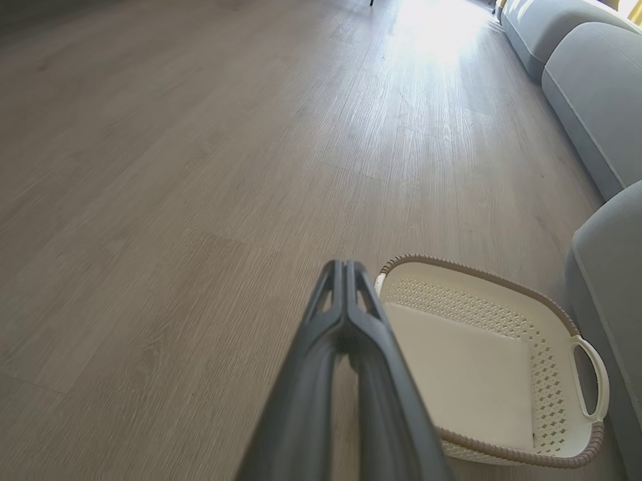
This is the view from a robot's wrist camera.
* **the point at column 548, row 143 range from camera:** 1.138 meters
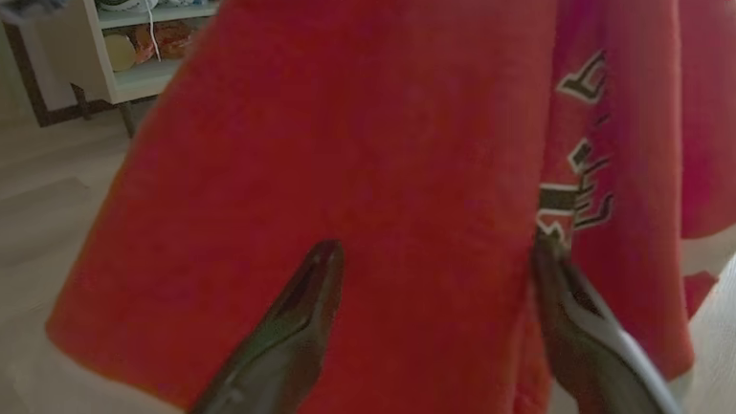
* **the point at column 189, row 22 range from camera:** 1.505 meters
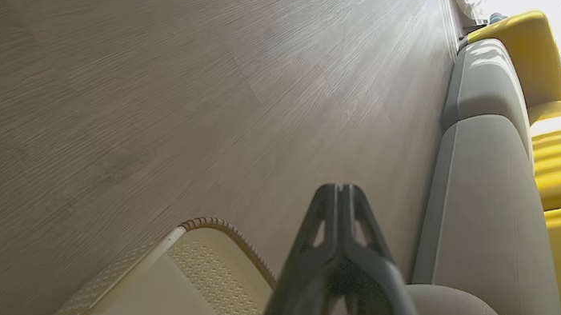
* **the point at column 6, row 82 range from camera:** 0.490 meters
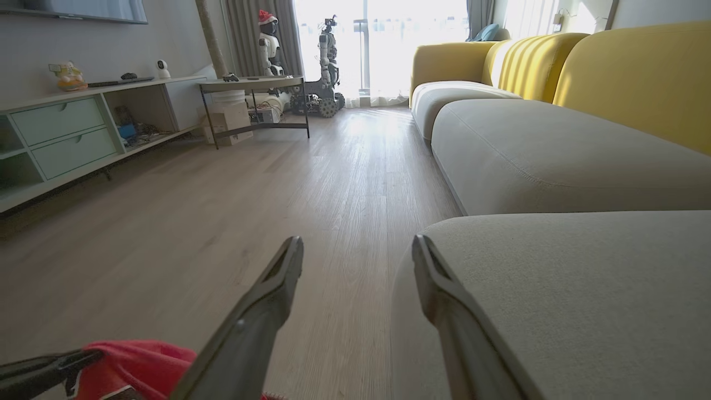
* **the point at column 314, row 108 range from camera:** 3.374 meters
